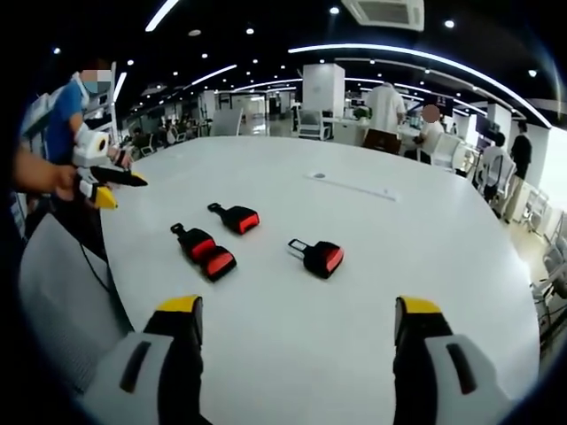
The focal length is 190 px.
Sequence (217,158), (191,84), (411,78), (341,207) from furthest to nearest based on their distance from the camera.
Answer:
(191,84) → (411,78) → (217,158) → (341,207)

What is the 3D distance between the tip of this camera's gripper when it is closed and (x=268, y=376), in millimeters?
109

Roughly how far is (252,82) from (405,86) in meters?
5.548

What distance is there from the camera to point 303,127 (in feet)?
9.223

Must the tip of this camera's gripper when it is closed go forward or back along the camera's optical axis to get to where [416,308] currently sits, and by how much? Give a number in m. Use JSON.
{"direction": "back", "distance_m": 0.049}

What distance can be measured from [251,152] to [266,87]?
6679mm

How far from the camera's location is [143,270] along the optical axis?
0.249m

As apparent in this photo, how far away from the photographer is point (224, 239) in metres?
0.330

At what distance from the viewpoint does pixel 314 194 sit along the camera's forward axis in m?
0.478

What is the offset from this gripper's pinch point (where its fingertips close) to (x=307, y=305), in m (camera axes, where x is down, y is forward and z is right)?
(0.051, 0.094, 0.018)

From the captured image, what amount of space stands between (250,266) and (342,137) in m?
3.180

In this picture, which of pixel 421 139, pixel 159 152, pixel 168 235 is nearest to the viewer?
pixel 168 235

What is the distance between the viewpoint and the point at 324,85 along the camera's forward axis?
4105 millimetres

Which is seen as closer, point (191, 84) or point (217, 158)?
point (217, 158)

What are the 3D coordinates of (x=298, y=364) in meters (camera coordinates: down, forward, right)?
(0.157, 0.153, 0.008)

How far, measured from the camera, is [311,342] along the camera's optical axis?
0.577 feet

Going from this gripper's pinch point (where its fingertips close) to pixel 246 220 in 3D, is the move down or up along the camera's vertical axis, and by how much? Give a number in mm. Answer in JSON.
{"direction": "up", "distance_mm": 54}

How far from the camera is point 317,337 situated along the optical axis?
0.592 feet

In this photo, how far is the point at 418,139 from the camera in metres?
1.937

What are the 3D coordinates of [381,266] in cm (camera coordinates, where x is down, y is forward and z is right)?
(7.9, 26.9, 14.6)

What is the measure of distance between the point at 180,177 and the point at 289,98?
20.458ft

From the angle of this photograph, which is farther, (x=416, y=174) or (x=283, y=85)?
(x=283, y=85)

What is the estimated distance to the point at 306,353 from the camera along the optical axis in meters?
0.164

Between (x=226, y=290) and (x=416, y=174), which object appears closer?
(x=226, y=290)

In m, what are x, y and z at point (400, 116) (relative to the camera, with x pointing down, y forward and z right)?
(-1.399, 2.003, 1.519)

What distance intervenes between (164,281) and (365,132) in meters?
3.169

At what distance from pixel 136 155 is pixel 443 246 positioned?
5.489 meters
